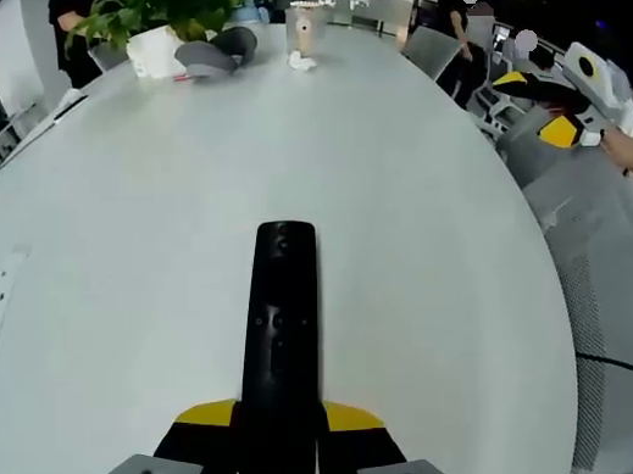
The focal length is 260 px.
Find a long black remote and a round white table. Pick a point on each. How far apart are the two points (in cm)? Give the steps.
Long black remote: pixel (282, 338), depth ≈ 11.3 cm
Round white table: pixel (109, 202), depth ≈ 19.4 cm
Difference across the image ≈ 18.7 cm
Depth difference = 19.4 - 11.3 = 8.1 cm
Distance = √(difference across the image² + depth difference²) = √(18.7² + 8.1²) = 20.4 cm
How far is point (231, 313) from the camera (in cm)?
14.4
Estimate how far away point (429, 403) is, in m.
0.116
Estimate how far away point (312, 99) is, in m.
0.275
